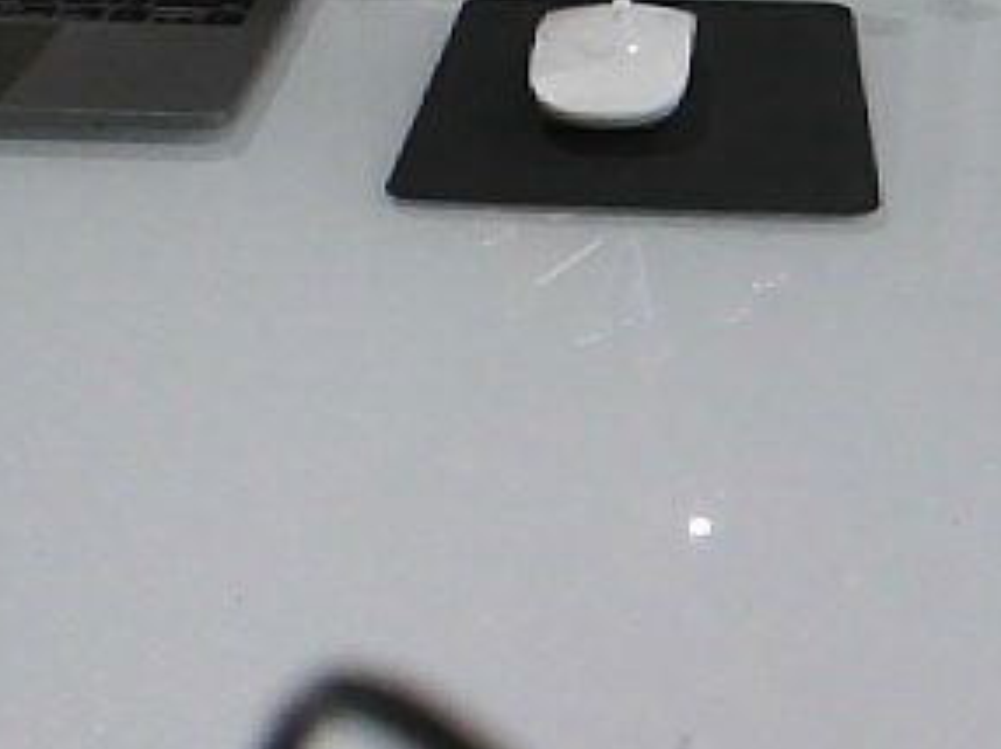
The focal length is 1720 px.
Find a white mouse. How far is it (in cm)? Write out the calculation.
Pixel: (610, 61)
Edges: (530, 63), (687, 63)
Span in pixels = 687 - 530 = 157 px
True span ≈ 5.6 cm
Distance from the camera = focal length × true span / span in pixels = 1720 × 5.6 / 157 = 61.4 cm
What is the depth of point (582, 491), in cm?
42.7
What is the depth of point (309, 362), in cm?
48.1
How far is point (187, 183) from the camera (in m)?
0.58
